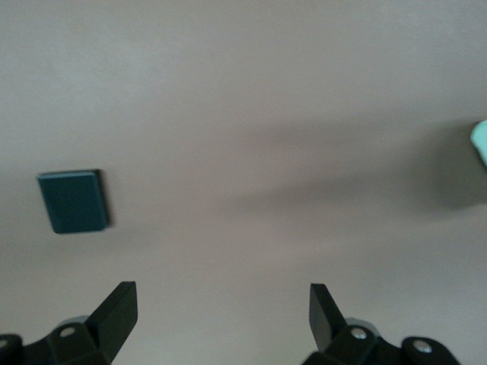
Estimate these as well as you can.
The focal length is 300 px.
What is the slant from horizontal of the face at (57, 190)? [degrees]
~1 deg
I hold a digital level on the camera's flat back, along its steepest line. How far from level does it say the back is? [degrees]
~18 deg
